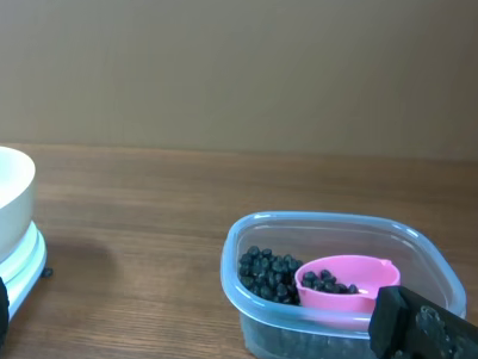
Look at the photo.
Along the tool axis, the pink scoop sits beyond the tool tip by 17.7 cm.
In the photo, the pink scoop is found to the right of the gripper.
